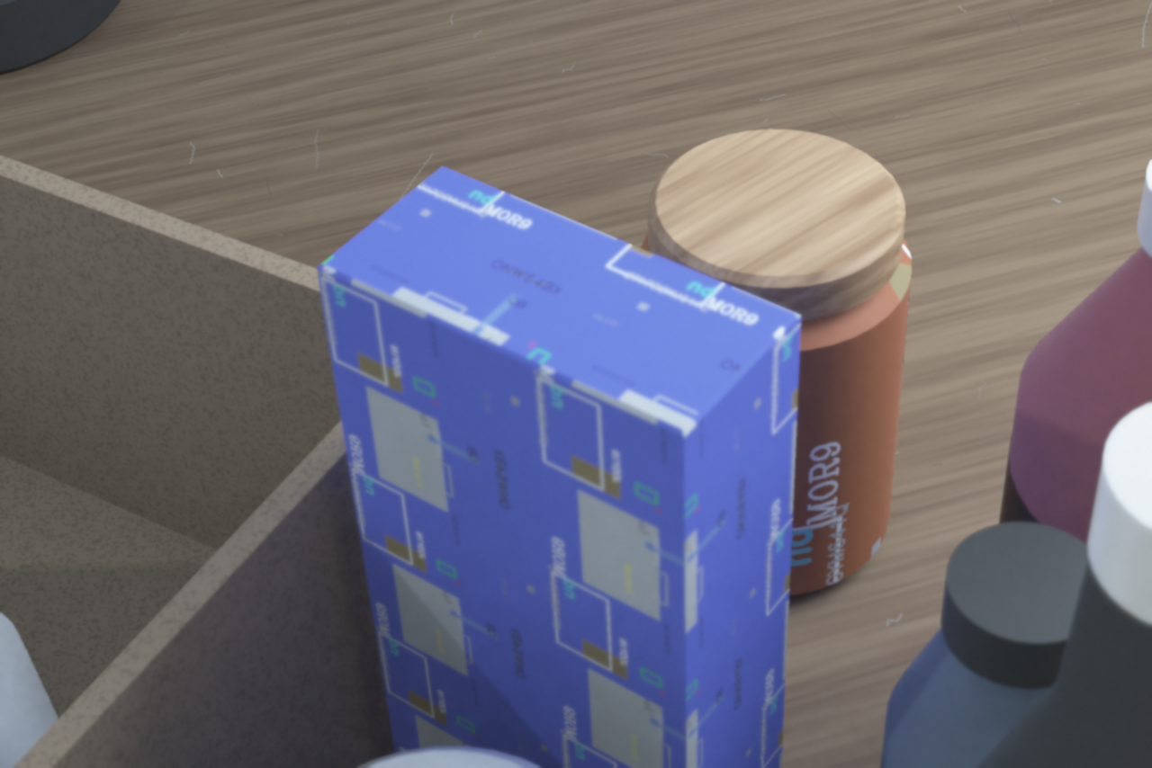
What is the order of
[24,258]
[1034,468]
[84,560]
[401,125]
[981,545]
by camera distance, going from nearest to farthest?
[981,545] < [1034,468] < [24,258] < [84,560] < [401,125]

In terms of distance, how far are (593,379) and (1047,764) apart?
0.342 ft

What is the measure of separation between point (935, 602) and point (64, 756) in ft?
0.864

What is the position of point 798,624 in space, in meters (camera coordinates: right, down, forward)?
(0.061, 0.066, 0.561)

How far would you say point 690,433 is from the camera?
35.6 cm

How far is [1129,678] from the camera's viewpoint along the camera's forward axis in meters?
0.288

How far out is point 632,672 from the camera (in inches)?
16.08

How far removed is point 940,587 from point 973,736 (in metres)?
0.183

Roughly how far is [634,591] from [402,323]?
0.067 meters

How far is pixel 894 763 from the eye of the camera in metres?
0.406

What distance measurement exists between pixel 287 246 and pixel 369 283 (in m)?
0.313

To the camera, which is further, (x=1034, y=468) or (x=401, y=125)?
(x=401, y=125)

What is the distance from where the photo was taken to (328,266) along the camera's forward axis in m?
0.391

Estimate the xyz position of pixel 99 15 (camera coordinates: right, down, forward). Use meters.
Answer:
(-0.184, -0.142, 0.792)

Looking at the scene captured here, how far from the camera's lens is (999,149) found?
0.717 m

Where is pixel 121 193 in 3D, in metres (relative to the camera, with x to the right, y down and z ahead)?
(-0.159, -0.067, 0.719)

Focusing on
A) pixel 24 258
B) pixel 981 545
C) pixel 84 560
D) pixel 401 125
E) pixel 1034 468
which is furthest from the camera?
pixel 401 125

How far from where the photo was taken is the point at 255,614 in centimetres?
43.4

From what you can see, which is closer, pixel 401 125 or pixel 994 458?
pixel 994 458

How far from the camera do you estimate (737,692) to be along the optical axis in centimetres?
42.5

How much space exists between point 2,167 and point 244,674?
0.548 feet

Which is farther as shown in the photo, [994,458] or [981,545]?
[994,458]

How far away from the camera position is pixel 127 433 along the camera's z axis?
1.878 feet
